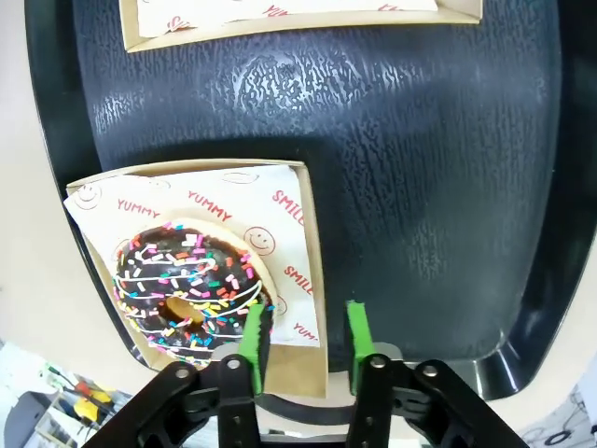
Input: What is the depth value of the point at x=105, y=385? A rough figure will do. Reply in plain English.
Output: The point at x=105, y=385 appears at a camera distance of 0.33m.
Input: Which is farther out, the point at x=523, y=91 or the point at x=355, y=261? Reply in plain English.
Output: Of the pair the point at x=523, y=91 and the point at x=355, y=261, the one farther out is the point at x=355, y=261.
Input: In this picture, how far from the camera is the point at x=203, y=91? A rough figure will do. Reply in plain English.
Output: Measured from the camera, the point at x=203, y=91 is 0.14m away.
